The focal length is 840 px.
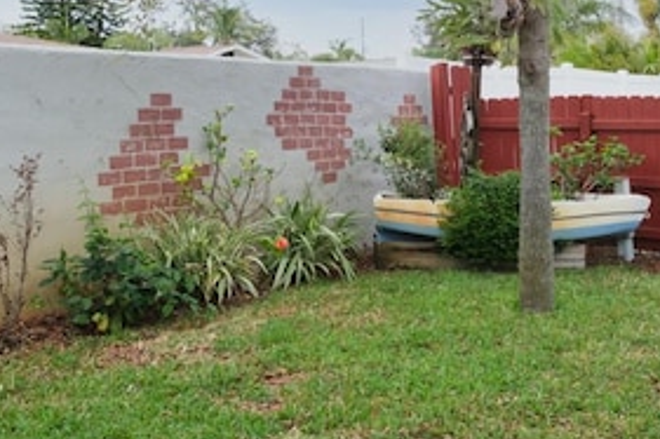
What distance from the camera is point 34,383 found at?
4.84m

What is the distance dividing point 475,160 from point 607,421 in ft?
17.3

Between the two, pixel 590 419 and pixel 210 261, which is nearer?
pixel 590 419

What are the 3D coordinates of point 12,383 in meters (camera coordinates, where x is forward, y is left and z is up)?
(4.84, 1.60, -0.83)

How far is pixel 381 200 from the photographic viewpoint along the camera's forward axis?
7.95 meters

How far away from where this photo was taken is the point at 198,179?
283 inches

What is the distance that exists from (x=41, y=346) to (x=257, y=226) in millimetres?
2116

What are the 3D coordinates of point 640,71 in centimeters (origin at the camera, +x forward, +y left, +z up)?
(1553, -605, 287)

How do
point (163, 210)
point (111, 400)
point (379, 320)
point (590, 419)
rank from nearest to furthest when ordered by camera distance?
1. point (590, 419)
2. point (111, 400)
3. point (379, 320)
4. point (163, 210)

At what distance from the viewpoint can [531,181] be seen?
5645mm

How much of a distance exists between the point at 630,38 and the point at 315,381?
1481 centimetres

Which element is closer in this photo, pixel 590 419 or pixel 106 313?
pixel 590 419

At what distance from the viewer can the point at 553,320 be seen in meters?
5.33

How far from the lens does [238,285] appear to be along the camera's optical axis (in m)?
6.73

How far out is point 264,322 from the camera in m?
5.82

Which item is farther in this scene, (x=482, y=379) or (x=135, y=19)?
(x=135, y=19)

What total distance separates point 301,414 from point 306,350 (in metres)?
1.00

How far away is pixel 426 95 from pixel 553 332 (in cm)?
470

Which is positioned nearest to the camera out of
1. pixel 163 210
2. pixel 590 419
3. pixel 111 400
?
pixel 590 419

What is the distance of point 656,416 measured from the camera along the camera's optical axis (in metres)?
3.68

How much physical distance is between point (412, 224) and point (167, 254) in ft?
7.56

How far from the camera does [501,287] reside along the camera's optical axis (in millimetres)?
6453

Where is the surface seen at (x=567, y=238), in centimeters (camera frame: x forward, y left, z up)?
(713, -206, -17)
